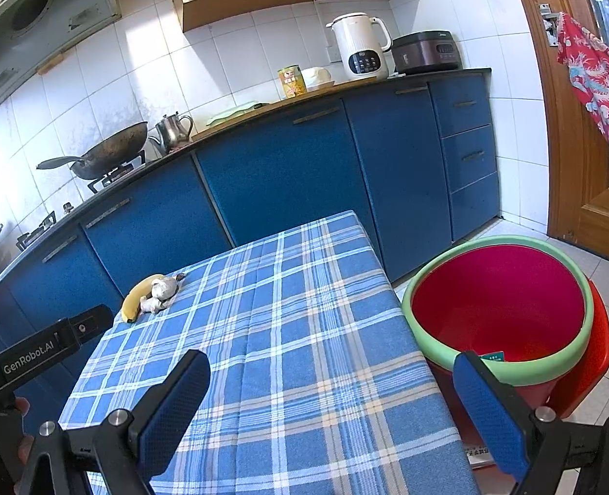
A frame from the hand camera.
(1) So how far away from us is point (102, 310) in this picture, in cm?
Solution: The depth is 17.7 cm.
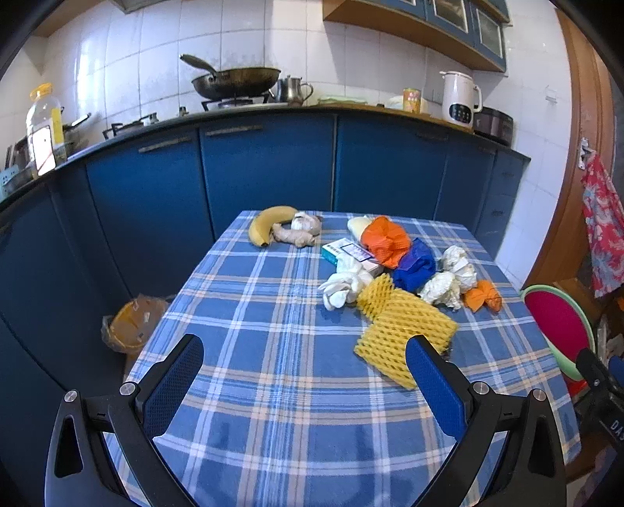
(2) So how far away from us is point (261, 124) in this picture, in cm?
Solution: The depth is 55.3 cm.
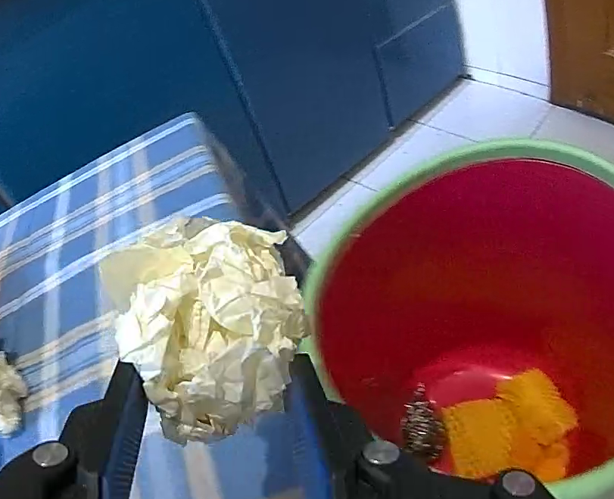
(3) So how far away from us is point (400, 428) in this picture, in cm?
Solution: The depth is 41.0 cm.
